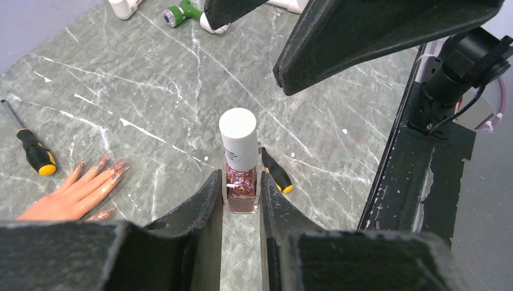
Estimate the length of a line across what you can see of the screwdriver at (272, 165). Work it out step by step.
True size ≈ 8.4 cm
Opposite edges: (261, 148), (289, 192)
Size in the image = √((289 − 261)² + (192 − 148)²) = 52 px
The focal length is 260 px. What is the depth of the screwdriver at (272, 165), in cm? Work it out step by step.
Depth = focal length × true size / size in the image = 260 × 8.4 / 52 = 42.0 cm
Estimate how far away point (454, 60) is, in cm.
40.1
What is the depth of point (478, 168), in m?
0.43
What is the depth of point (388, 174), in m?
0.42
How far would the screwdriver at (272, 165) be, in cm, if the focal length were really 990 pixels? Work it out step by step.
Depth = focal length × true size / size in the image = 990 × 8.4 / 52 = 159.9 cm
